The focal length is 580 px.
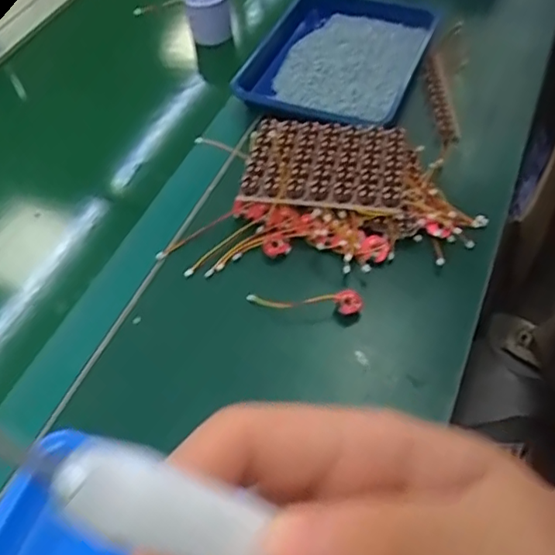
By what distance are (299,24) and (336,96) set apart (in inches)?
6.03

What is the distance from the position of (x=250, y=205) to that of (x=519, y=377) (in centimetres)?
89.8

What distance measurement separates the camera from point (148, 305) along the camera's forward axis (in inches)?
17.88

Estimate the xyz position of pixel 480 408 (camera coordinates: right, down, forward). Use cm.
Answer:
(39.9, 25.7, 113.9)

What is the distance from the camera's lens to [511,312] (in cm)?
115.3

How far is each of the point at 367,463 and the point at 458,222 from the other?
1.194ft

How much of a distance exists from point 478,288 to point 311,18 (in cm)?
41.3

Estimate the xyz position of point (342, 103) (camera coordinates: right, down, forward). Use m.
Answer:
(0.067, -0.178, 0.588)

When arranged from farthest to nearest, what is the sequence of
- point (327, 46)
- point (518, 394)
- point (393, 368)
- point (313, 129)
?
point (518, 394), point (327, 46), point (313, 129), point (393, 368)

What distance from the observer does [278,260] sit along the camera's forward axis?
1.568 ft

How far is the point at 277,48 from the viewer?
0.630 metres

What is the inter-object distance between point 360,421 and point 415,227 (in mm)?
347

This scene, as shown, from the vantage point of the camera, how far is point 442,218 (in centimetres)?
46.0

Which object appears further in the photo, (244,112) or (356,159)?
(244,112)

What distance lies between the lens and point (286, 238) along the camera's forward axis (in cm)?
48.3

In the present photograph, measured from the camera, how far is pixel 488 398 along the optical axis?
1144 mm

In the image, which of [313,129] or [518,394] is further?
[518,394]

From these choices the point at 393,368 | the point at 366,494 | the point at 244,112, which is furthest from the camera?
the point at 244,112

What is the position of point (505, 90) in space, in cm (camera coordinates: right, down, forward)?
(30.5, -25.1, 76.7)

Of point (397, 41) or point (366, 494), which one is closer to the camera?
point (366, 494)

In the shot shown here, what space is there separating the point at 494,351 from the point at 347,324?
85.7 centimetres

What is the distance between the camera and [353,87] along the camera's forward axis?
59.6 cm

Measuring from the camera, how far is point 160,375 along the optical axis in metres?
0.429
